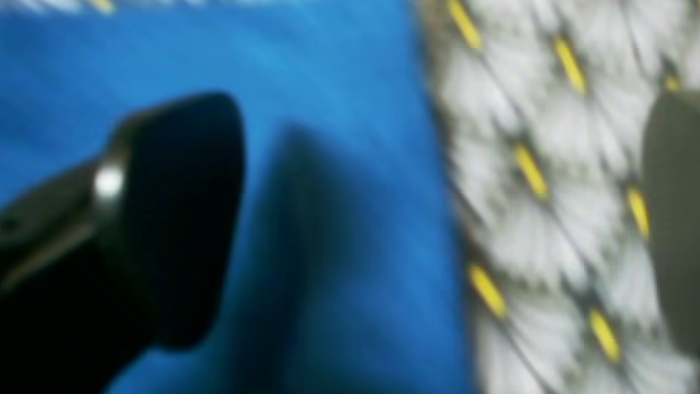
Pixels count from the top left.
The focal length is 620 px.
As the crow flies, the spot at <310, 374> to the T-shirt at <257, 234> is three centimetres.
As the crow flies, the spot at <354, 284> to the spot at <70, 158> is six centimetres.
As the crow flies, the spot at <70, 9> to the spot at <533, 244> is eleven centimetres.
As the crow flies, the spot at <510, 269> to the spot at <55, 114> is nine centimetres.
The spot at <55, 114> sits thirteen centimetres from the camera.
